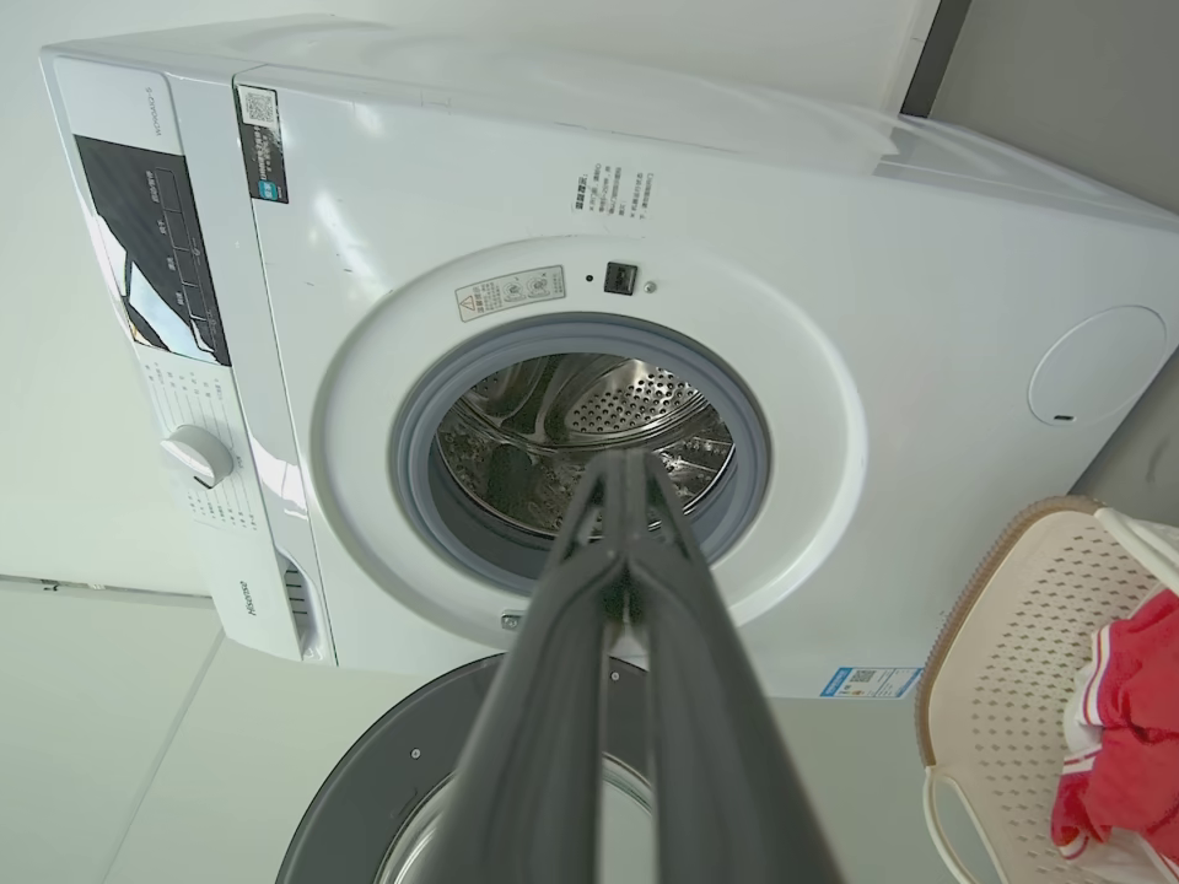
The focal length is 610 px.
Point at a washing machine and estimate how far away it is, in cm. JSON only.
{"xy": [488, 259], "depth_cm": 42.1}
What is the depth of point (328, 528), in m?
0.554
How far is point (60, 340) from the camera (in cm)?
116.8
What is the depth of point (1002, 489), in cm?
55.2
